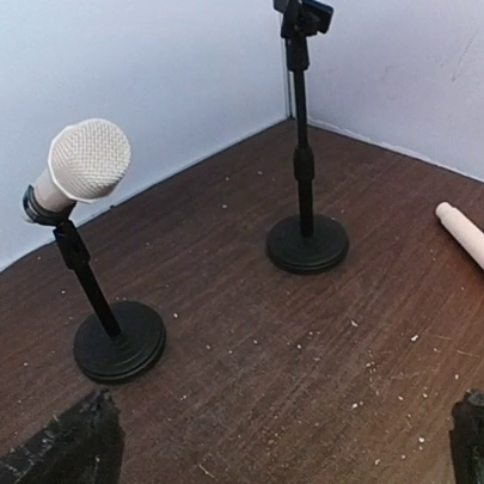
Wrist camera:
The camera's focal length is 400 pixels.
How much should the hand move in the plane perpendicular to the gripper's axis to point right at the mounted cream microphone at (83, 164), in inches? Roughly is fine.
left by 4 inches and up by 1 inch
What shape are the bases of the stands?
Round and flat, like discs
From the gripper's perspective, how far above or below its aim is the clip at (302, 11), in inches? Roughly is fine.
up by 4 inches
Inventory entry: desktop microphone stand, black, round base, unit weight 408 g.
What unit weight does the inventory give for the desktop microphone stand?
The inventory gives a unit weight of 408 g.
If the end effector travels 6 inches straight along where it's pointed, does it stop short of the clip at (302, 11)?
yes
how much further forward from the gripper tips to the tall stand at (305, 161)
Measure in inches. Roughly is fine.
approximately 15 inches
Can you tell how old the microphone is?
No, I can't tell its age
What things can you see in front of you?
I see a pale microphone on a black stand, a second black stand, and a pale rod-like object on a brown wooden surface.
